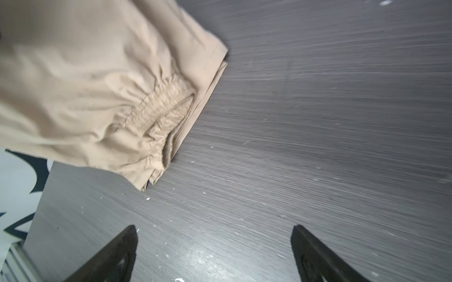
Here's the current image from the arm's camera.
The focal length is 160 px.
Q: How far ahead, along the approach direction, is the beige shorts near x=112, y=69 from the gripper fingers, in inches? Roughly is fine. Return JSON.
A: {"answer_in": 8}
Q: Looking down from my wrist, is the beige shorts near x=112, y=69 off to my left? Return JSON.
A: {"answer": true}
